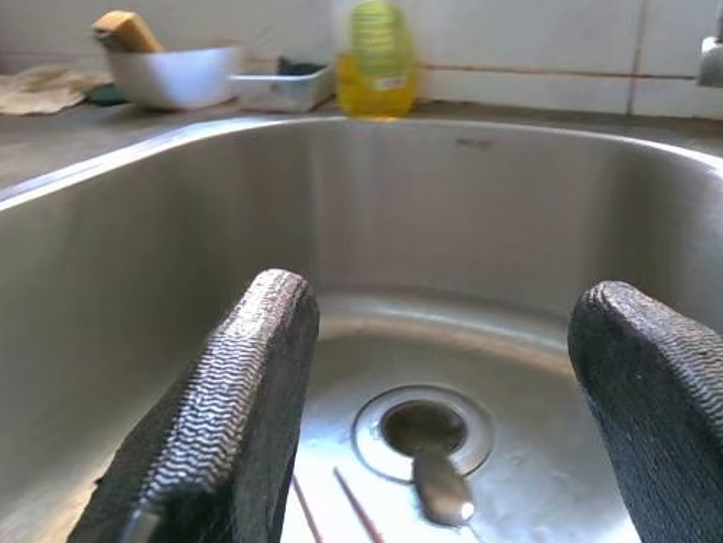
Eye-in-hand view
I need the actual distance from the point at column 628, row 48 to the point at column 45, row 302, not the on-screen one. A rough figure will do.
Roughly 18 inches
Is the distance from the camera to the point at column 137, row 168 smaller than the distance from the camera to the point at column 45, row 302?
No
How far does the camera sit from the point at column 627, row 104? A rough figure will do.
Roughly 18 inches
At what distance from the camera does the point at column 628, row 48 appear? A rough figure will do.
Roughly 17 inches
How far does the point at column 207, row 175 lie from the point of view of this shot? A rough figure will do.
Roughly 18 inches
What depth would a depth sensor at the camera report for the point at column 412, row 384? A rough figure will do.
Roughly 19 inches
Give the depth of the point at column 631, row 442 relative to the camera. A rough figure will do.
Roughly 3 inches
